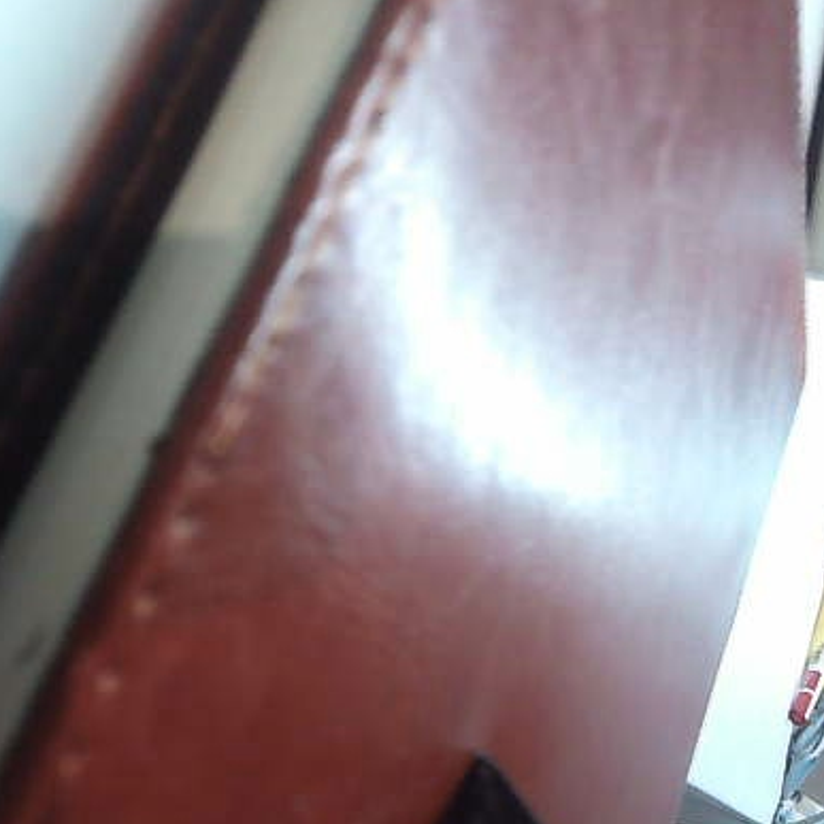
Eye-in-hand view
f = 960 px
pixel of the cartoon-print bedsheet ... not in the image
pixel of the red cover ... 501,382
